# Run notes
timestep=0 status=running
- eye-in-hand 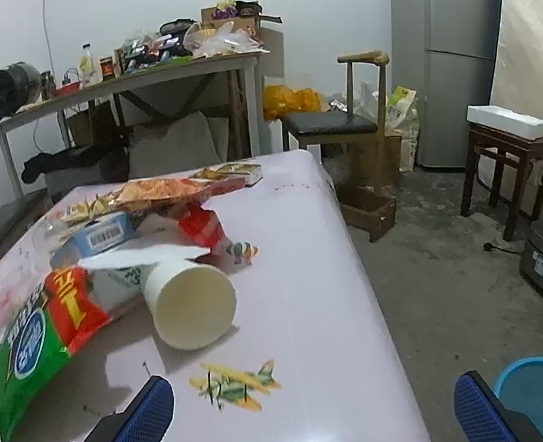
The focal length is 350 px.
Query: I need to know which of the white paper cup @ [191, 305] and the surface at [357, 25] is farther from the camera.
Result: surface at [357, 25]
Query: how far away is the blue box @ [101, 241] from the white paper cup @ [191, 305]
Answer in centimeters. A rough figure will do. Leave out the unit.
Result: 14
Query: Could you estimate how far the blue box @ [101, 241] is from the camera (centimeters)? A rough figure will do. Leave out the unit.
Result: 33
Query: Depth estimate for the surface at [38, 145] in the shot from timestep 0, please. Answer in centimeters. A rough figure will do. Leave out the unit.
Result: 170
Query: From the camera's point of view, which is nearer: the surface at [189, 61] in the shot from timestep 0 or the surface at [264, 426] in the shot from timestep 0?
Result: surface at [264, 426] in the shot from timestep 0
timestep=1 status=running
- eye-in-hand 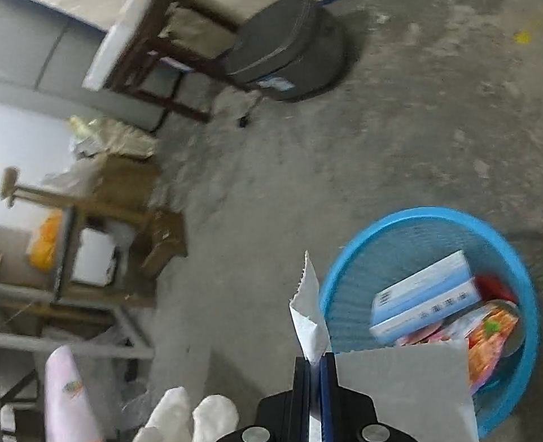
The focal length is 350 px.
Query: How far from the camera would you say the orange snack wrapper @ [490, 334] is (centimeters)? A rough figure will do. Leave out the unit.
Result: 28
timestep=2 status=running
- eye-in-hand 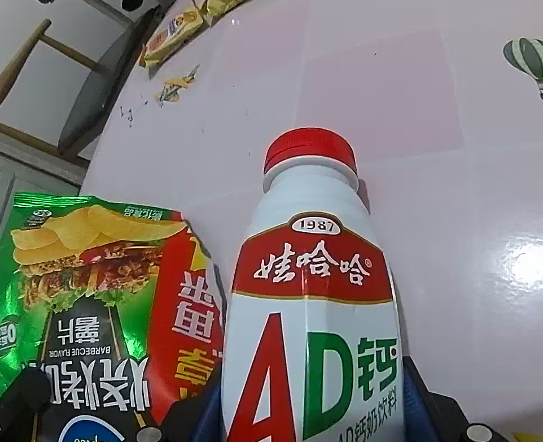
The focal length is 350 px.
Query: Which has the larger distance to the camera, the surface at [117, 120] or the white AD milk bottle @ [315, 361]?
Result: surface at [117, 120]
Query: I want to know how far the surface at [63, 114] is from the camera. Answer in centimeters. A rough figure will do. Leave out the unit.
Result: 141
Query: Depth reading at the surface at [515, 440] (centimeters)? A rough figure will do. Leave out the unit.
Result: 9
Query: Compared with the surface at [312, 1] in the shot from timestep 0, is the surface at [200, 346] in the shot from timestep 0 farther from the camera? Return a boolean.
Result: False
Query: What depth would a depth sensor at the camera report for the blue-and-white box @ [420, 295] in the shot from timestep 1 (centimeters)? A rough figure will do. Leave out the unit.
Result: 36
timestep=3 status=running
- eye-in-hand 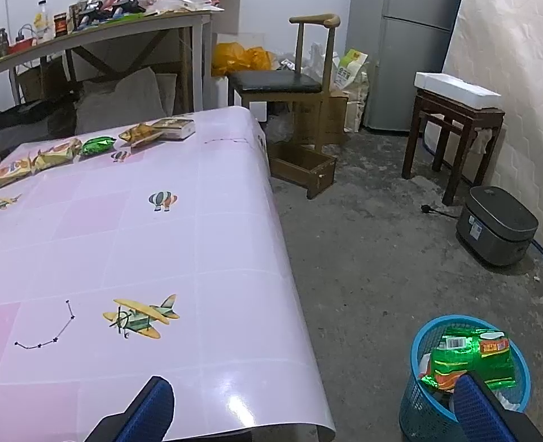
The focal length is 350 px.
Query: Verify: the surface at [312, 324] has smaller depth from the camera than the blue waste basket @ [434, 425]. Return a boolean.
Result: False
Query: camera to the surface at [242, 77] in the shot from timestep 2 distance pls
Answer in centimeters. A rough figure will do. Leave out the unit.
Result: 28
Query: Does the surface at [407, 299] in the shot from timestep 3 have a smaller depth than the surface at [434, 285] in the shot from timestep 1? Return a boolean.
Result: False
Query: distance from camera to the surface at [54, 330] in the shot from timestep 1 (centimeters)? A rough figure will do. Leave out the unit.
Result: 146
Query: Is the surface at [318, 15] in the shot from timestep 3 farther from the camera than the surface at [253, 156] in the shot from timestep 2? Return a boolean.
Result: True
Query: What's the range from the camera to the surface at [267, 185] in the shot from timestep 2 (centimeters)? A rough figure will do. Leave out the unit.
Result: 15
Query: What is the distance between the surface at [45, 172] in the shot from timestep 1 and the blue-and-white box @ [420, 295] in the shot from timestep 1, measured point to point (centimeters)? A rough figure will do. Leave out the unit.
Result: 237
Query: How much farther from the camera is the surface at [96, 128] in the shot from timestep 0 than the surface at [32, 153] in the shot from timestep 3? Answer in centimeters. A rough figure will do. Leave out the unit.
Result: 132
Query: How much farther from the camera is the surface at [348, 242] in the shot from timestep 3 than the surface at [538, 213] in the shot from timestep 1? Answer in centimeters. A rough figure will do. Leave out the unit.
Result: 76
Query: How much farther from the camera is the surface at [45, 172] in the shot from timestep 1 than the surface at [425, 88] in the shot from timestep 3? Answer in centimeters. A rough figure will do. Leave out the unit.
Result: 64
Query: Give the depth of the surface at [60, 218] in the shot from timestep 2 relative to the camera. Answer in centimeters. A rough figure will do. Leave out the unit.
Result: 19
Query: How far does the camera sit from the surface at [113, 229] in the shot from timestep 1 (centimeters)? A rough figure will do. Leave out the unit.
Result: 166
